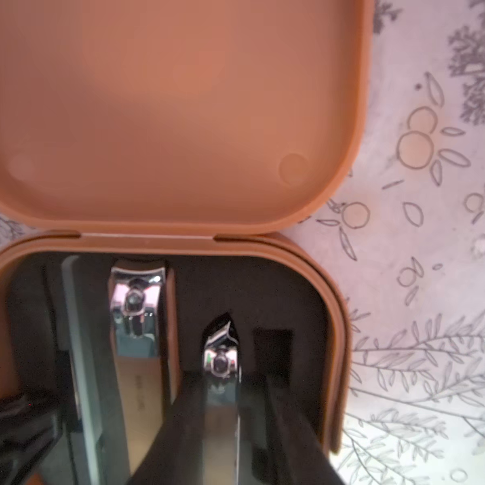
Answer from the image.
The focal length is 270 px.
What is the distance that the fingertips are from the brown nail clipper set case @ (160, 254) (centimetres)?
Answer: 5.3 cm
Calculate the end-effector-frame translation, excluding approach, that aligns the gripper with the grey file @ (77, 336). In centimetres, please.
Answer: left by 5.3 cm, up by 2.0 cm
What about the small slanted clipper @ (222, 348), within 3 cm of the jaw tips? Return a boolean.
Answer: true
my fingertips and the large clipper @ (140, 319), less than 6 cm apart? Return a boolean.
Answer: true
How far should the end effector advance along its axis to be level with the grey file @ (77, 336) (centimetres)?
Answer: 0.5 cm
